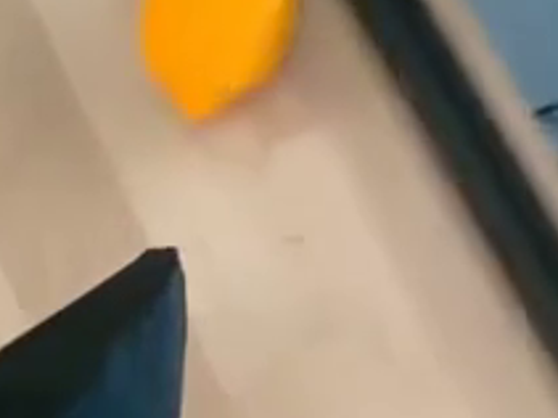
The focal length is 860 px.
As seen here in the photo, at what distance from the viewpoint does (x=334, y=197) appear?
29.6cm

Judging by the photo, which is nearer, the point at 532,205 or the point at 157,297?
the point at 157,297

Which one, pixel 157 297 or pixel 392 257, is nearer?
pixel 157 297

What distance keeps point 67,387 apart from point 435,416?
0.765ft

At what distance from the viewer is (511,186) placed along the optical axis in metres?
0.28

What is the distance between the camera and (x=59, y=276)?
11.49 inches

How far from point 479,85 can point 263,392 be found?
12.6 cm

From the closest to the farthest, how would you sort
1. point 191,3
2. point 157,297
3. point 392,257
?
point 157,297 → point 191,3 → point 392,257

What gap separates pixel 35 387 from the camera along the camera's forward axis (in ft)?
0.23

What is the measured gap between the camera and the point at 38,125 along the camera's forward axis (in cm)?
29.8

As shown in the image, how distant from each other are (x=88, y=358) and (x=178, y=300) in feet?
0.08

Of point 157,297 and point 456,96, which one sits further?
point 456,96

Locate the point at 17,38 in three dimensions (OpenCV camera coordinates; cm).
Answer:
(-9.3, -6.1, 30.3)

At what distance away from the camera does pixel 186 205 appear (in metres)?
0.29

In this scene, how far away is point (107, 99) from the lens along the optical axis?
0.984ft

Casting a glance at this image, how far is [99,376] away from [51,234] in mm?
229

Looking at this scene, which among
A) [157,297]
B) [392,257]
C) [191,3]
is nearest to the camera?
[157,297]

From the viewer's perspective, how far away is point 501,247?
288 mm

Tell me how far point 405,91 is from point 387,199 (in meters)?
0.04

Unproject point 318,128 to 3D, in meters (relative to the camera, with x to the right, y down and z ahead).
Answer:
(0.014, -0.029, 0.299)

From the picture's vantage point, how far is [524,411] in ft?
0.94

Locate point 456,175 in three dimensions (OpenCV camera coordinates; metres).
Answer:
(0.062, -0.012, 0.295)

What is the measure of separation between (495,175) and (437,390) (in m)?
0.07
